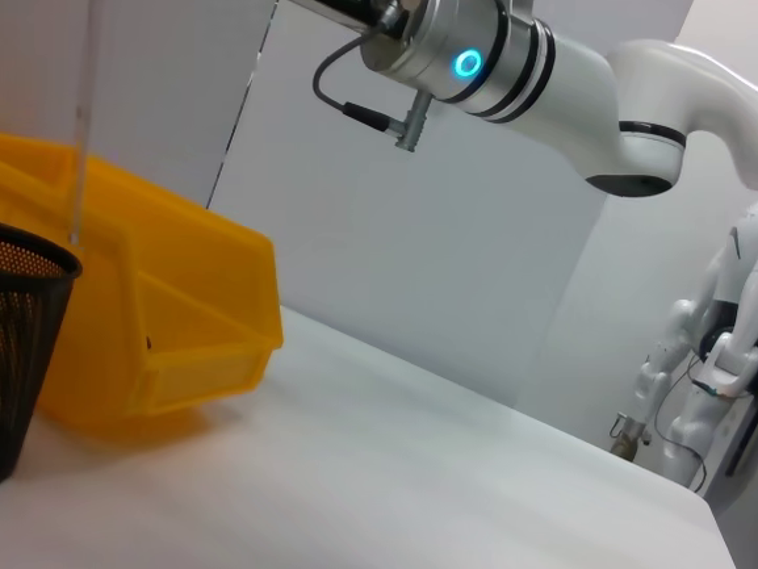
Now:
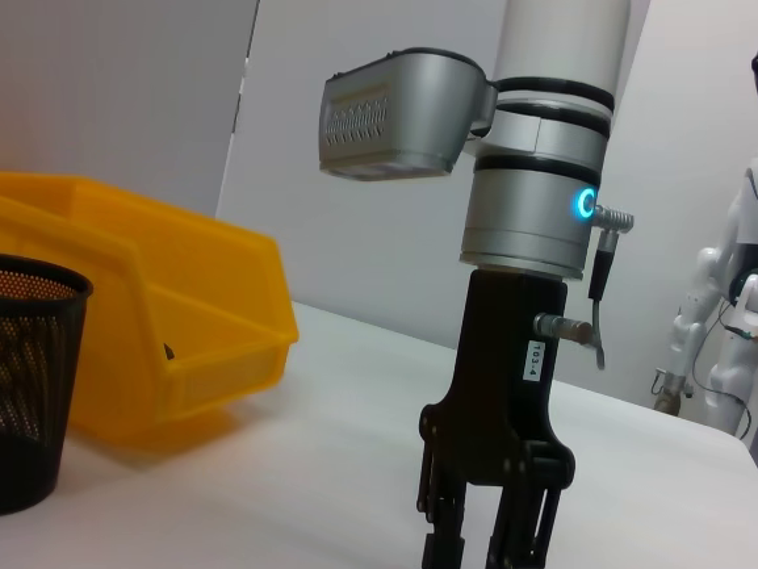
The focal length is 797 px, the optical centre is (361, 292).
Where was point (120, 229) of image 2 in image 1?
[112, 208]
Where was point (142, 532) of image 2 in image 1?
[100, 532]
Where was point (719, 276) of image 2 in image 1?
[691, 329]
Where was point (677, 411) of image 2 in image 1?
[632, 457]
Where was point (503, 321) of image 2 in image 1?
moved
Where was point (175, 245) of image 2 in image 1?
[167, 232]
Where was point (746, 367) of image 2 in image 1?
[708, 423]
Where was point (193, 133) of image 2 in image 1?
[197, 119]
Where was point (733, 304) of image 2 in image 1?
[703, 359]
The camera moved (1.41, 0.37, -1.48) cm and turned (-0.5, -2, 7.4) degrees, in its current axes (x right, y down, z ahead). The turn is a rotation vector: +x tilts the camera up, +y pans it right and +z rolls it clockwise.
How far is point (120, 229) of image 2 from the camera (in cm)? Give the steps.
Same point in image 1: (112, 208)
Lens distortion: small
With the camera's turn undone = (112, 208) rotated by (0.5, 2, -7.4) degrees = (133, 233)
Disparity in x = 133 - 120 = 13 px
Pixels from centre = 133 - 361 = -228 px
Depth = (focal length * move right - pixels from centre * move ahead) / disparity = (797 * 1.41 - (-228) * (-1.48)) / 13 = (1123.77 - 337.44) / 13 = 786.33 / 13 = 60.5 cm
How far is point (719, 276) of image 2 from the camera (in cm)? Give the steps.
Same point in image 1: (691, 329)
Lens distortion: small
With the camera's turn undone = (691, 329) rotated by (0.5, 2, -7.4) degrees = (726, 277)
Disparity in x = 726 - 719 = 7 px, too small to triangulate
Depth ~ 215.8 cm
